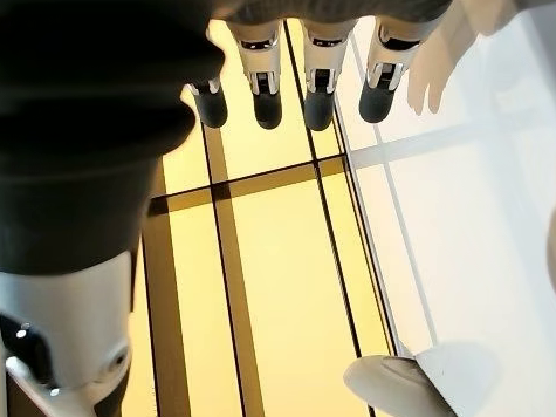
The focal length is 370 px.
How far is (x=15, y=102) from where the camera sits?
5.3 centimetres

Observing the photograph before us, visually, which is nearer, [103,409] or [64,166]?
[64,166]

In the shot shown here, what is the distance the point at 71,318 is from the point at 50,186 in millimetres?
32

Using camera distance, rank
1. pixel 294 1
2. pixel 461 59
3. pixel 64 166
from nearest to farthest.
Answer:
pixel 64 166 → pixel 294 1 → pixel 461 59

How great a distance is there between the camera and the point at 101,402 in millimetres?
93

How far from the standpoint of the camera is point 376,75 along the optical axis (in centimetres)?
13.8

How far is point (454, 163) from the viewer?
0.137 metres

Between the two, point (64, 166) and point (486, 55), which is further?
point (486, 55)

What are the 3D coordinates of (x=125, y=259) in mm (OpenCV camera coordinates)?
(-32, 11, 77)

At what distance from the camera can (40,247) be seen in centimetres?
6.5

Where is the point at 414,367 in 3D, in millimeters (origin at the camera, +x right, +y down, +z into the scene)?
(140, 163, 382)

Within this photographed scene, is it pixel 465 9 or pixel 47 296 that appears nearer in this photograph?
pixel 47 296

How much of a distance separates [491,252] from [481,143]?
0.132 ft

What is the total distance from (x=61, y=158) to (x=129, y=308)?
0.145ft

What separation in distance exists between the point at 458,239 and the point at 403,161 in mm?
60

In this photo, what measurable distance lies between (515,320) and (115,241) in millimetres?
130

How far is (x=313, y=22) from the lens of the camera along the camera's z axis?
9.4 centimetres

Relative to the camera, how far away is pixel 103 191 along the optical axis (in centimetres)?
6.4

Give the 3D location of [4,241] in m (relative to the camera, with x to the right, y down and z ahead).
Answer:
(-0.048, 0.006, 0.064)

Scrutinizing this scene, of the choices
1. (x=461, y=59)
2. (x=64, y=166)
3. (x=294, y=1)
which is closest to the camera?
(x=64, y=166)

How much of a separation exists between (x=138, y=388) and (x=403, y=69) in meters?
0.884

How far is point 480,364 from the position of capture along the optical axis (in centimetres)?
17.6

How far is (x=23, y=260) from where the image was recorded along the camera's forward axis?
0.066 meters
